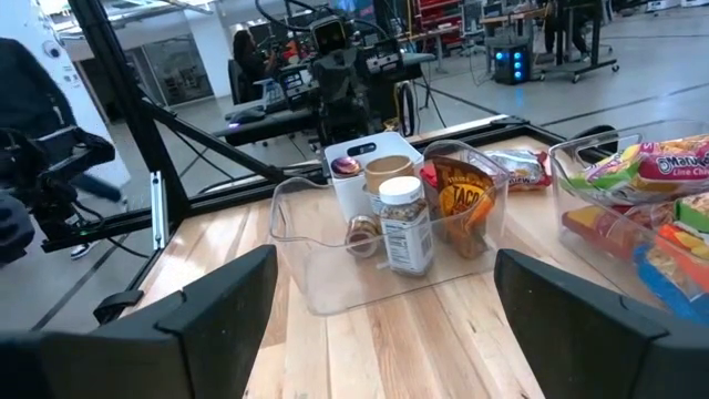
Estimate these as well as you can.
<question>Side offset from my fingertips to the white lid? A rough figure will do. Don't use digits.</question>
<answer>four centimetres right</answer>
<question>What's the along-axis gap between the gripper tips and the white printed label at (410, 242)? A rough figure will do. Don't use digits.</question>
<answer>twenty-three centimetres</answer>
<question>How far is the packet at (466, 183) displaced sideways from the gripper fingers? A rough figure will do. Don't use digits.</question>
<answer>eleven centimetres right</answer>
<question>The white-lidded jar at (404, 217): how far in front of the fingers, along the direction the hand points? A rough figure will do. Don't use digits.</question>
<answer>twenty-five centimetres</answer>
